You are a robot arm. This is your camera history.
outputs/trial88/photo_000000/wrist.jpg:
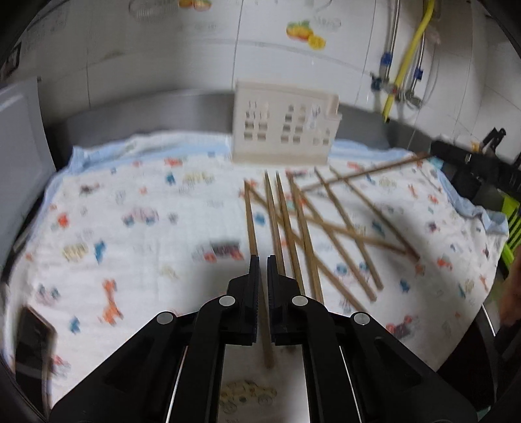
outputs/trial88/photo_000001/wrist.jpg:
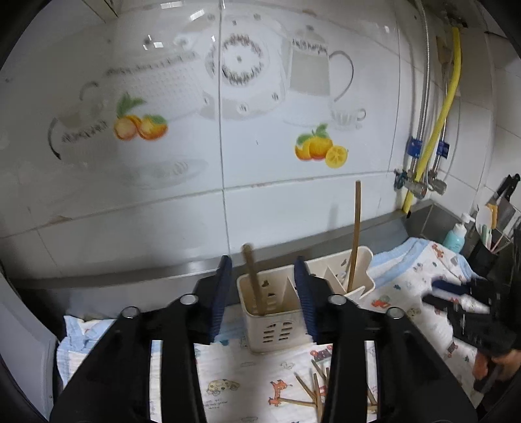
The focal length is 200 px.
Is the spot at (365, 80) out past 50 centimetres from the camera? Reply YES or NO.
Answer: NO.
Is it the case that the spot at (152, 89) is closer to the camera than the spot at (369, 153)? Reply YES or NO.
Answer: YES.
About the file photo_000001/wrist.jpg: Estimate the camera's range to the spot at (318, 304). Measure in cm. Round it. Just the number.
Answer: 7
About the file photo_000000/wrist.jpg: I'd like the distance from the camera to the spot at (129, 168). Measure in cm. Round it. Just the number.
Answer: 30
